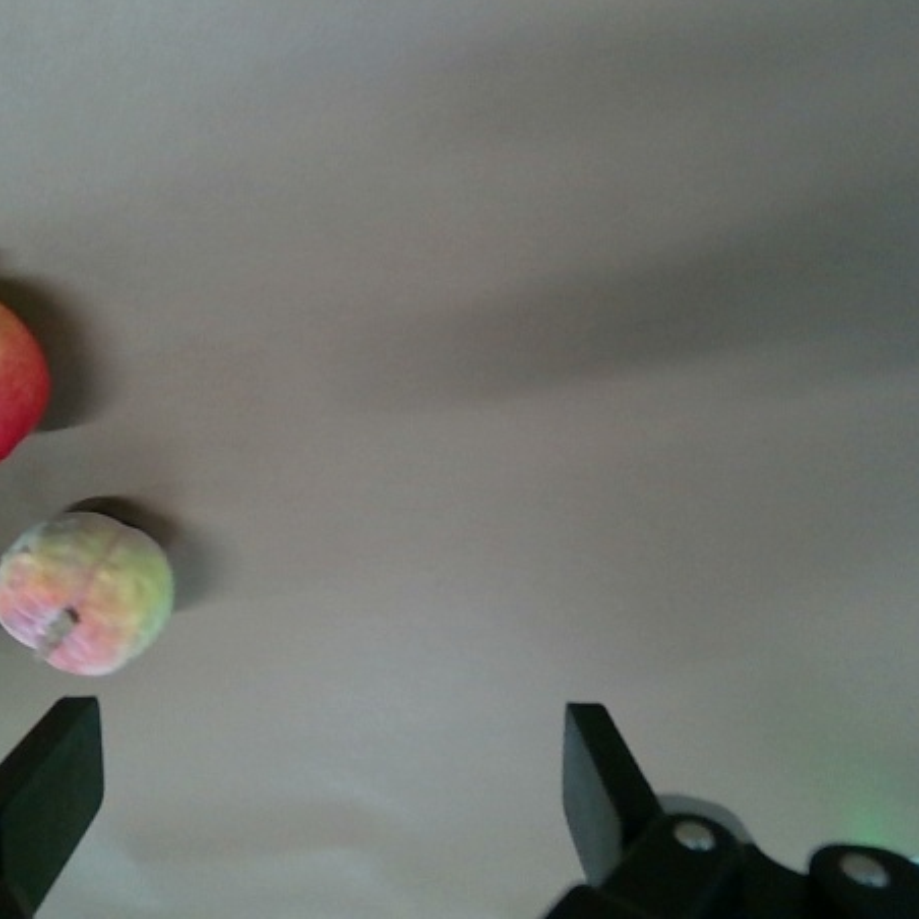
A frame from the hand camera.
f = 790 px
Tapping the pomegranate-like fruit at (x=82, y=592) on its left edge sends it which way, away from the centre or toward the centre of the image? toward the centre
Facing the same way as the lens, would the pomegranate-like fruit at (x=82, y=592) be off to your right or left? left
